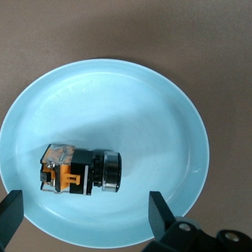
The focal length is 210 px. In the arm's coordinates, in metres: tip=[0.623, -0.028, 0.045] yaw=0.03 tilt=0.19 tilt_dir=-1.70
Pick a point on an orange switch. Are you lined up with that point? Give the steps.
Orange switch: pixel (81, 171)
Going straight down, the gripper lands at: (87, 194)
Error right in the picture ≈ -0.003 m
Error up in the picture ≈ 0.020 m
Picture right, in the arm's axes = (cos(yaw), sin(yaw)) = (cos(0.03), sin(0.03)) = (1.000, 0.030)
Picture up, in the arm's axes = (-sin(yaw), cos(yaw)) = (-0.030, 1.000)
Move = error right × picture right + error up × picture up = -0.003 × (1.000, 0.030) + 0.020 × (-0.030, 1.000) = (-0.004, 0.020) m
Goal = tip + move = (0.623, -0.028) + (-0.004, 0.020) = (0.619, -0.008) m
Distance to move = √((-0.004)² + 0.020²) = 0.02040 m
Lined up (within 0.02 m)? 0.02040 ≥ 0.02, so no
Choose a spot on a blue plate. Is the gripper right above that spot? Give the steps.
Blue plate: pixel (164, 125)
Going straight down, the gripper lands at: (87, 194)
Error right in the picture ≈ 0.068 m
Error up in the picture ≈ 0.050 m
Picture right, in the arm's axes = (cos(yaw), sin(yaw)) = (cos(0.03), sin(0.03)) = (1.000, 0.030)
Picture up, in the arm's axes = (-sin(yaw), cos(yaw)) = (-0.030, 1.000)
Move = error right × picture right + error up × picture up = 0.068 × (1.000, 0.030) + 0.050 × (-0.030, 1.000) = (0.067, 0.052) m
Goal = tip + move = (0.623, -0.028) + (0.067, 0.052) = (0.690, 0.024) m
Distance to move = √(0.067² + 0.052²) = 0.085 m
Lined up (within 0.02 m)? 0.085 ≥ 0.02, so no
